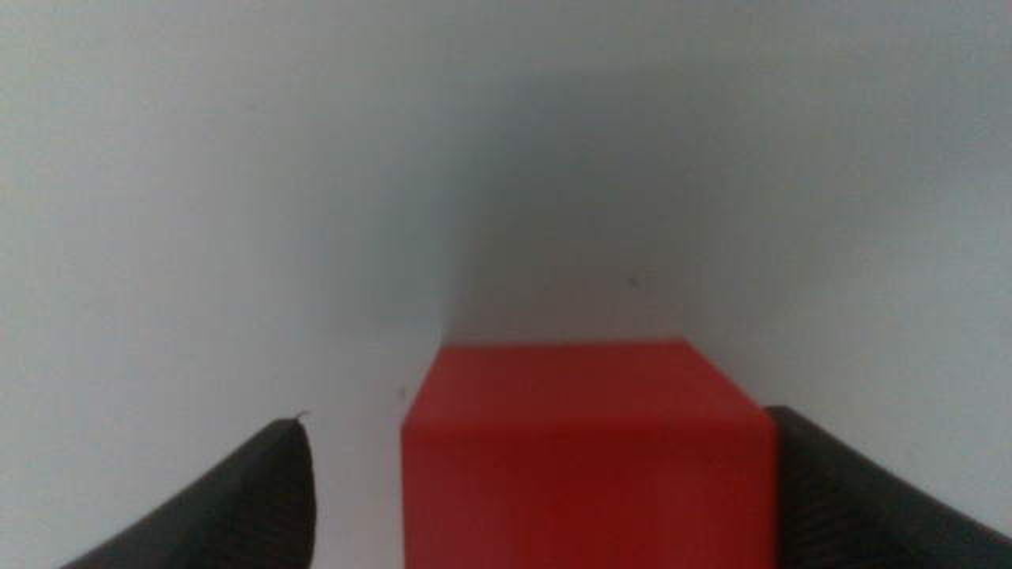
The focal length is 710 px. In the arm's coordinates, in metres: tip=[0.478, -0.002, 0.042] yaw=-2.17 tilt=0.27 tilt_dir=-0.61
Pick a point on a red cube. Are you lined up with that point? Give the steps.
Red cube: pixel (584, 459)
Spot straight below the gripper: (536, 460)
Gap right in the picture ≈ 0.007 m
Gap up in the picture ≈ 0.006 m
Picture right, in the arm's axes = (cos(yaw), sin(yaw)) = (cos(-2.17), sin(-2.17)) = (-0.564, -0.826)
Picture up, in the arm's axes = (-sin(yaw), cos(yaw)) = (0.826, -0.564)
Move = gap right · picture right + gap up · picture up = 0.007 · (-0.564, -0.826) + 0.006 · (0.826, -0.564) = (0.001, -0.009) m
Goal = tip + move = (0.478, -0.002) + (0.001, -0.009) = (0.479, -0.011) m
Length of the move = √(0.001² + (-0.009)²) = 0.009 m
Lined up (within 0.02 m)? 0.009 < 0.02, so yes
